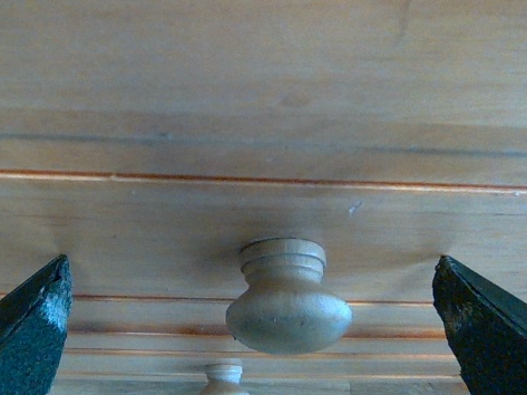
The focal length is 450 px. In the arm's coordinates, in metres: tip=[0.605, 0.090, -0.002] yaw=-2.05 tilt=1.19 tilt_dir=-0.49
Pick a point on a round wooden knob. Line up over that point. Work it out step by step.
Round wooden knob: at (285, 314)
Going straight down, the gripper lands at: (242, 265)
Offset right in the picture ≈ 0.006 m
Offset up in the picture ≈ -0.016 m
Picture right, in the arm's axes = (cos(yaw), sin(yaw)) = (cos(-2.05), sin(-2.05)) = (-0.461, -0.887)
Picture up, in the arm's axes = (-sin(yaw), cos(yaw)) = (0.887, -0.461)
Move = offset right × picture right + offset up × picture up = 0.006 × (-0.461, -0.887) + (-0.016) × (0.887, -0.461) = (-0.017, 0.002) m
Target = tip + move = (0.605, 0.090) + (-0.017, 0.002) = (0.588, 0.092) m
Length of the move = √((-0.017)² + 0.002²) = 0.017 m
Lined up to begin with (within 0.02 m)? 0.017 < 0.02, so yes
